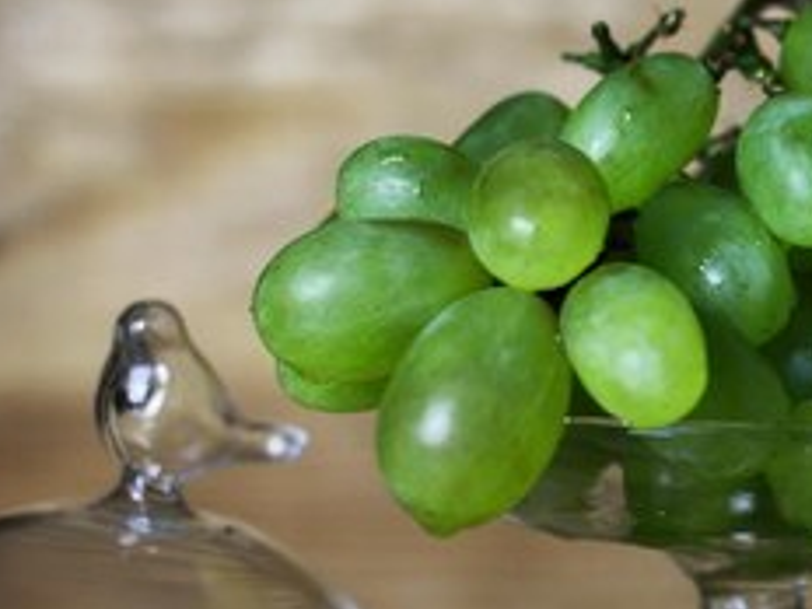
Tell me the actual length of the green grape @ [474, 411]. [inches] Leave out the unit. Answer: 1.4
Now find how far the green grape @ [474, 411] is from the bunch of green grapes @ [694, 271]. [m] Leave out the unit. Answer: 0.048
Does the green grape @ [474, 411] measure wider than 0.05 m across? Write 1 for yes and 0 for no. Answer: 0
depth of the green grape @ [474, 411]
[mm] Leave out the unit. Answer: 587
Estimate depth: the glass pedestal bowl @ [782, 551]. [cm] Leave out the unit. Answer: 65.1
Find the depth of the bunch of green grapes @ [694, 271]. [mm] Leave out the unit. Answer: 620
